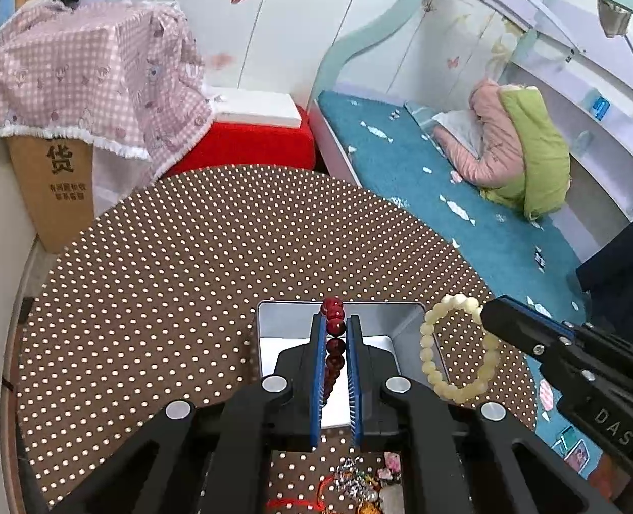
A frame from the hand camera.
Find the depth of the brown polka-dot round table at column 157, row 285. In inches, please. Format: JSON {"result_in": 10.8}
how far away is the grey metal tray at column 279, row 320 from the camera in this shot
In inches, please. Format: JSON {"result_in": 9.6}
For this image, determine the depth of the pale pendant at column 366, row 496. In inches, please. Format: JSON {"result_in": 7.6}
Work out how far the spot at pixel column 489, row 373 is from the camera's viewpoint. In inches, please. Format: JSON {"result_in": 6.7}
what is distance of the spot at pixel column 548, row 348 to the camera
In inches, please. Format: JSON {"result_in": 4.2}
